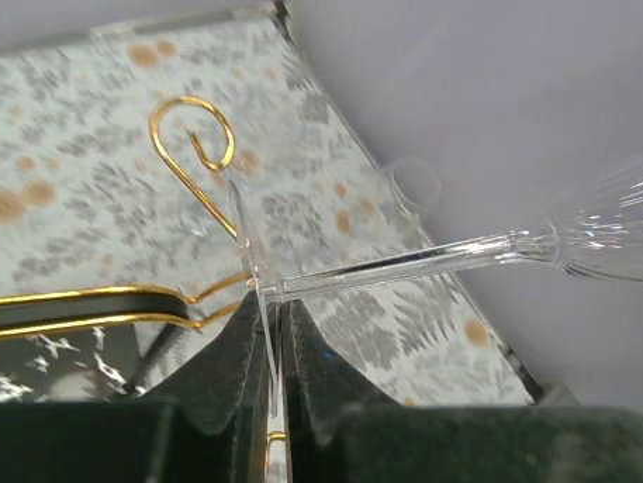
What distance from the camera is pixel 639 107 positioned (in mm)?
610

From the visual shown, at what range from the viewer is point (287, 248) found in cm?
69.5

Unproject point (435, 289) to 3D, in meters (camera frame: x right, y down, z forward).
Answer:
(0.161, 0.068, 0.798)

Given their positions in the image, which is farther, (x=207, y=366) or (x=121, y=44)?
(x=121, y=44)

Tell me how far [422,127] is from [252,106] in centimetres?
24.8

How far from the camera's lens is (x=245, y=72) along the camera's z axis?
31.52 inches

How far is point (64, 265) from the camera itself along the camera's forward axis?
1.778 feet

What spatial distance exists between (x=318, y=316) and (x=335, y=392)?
1.953ft

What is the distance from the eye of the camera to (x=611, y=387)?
785 mm

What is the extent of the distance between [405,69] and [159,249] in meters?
0.443

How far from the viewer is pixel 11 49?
2.035 ft

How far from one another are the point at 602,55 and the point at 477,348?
39.9 centimetres

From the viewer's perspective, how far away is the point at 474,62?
0.724 m

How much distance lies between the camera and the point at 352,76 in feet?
2.892

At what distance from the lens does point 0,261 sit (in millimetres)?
512

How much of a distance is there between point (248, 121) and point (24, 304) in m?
0.546

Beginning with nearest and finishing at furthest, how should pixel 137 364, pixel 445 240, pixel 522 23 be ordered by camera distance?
pixel 137 364
pixel 522 23
pixel 445 240

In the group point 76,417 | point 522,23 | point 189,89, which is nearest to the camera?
point 76,417

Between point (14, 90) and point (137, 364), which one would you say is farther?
point (14, 90)

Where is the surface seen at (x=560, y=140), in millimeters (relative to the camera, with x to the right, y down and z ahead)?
(286, -122, 680)

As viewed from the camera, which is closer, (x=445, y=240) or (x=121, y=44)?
(x=121, y=44)

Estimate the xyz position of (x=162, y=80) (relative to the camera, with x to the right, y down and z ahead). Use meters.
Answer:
(-0.210, -0.212, 0.715)

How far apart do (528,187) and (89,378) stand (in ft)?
1.870
